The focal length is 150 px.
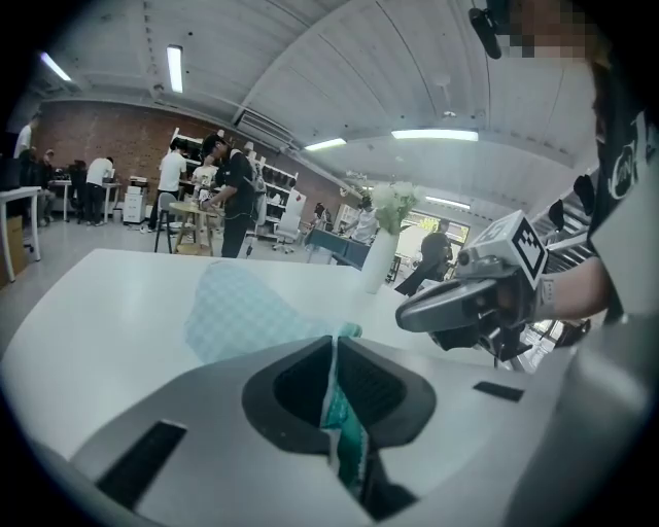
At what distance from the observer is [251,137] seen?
9.965ft

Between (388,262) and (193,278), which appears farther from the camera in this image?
(388,262)

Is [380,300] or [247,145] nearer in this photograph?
[380,300]

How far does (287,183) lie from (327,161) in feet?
5.384

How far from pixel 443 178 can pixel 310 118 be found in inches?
130.29

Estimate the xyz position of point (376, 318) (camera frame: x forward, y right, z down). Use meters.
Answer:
(0.306, 0.090, 0.116)

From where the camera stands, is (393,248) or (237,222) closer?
(393,248)

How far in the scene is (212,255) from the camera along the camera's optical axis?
1.615 metres

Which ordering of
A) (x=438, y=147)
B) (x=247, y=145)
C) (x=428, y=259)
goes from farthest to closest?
1. (x=247, y=145)
2. (x=438, y=147)
3. (x=428, y=259)

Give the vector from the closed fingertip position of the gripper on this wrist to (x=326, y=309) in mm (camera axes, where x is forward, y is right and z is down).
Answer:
(177, -20, 34)

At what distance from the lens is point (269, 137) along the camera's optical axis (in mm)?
3075

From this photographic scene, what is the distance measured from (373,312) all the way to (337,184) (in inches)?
226.62

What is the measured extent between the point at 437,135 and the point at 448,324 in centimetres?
255.3

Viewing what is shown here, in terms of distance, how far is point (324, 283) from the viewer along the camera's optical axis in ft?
1.327

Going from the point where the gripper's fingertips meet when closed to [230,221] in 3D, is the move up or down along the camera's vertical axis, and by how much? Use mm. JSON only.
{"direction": "up", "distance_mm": 521}

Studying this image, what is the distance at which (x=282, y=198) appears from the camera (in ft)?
12.830

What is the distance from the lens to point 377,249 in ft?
1.375

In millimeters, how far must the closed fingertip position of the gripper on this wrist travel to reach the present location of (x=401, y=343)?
194

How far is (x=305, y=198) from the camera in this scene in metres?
4.401

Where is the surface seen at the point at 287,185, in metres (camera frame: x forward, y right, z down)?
(3.830, -1.212, -2.071)

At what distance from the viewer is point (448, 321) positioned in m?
0.121

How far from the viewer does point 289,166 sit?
13.013ft

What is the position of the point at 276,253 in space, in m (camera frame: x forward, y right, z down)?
(3.296, -1.242, -0.203)

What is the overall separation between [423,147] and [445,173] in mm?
981

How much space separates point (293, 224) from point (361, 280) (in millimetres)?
3543

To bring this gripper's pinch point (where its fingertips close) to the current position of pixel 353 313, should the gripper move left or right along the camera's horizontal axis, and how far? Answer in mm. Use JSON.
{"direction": "right", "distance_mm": 33}

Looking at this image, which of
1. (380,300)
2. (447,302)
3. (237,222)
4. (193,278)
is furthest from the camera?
(237,222)
